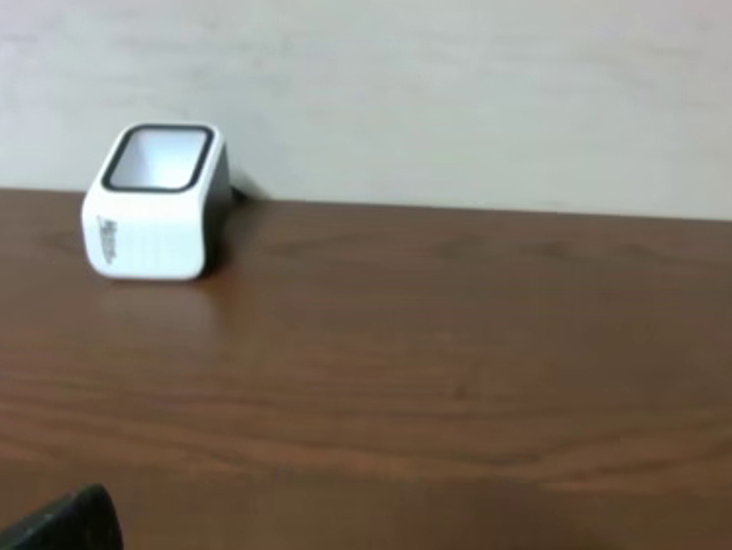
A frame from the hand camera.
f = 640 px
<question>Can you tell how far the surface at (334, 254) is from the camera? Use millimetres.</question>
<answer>533 millimetres</answer>
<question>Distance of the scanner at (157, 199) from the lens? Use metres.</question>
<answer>0.468 metres</answer>
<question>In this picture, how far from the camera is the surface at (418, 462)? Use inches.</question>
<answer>12.9 inches</answer>
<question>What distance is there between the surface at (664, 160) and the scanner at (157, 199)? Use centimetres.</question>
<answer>43.2 centimetres</answer>
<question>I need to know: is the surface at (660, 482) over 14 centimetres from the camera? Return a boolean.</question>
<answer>true</answer>
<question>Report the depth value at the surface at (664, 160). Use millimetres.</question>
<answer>562 millimetres</answer>
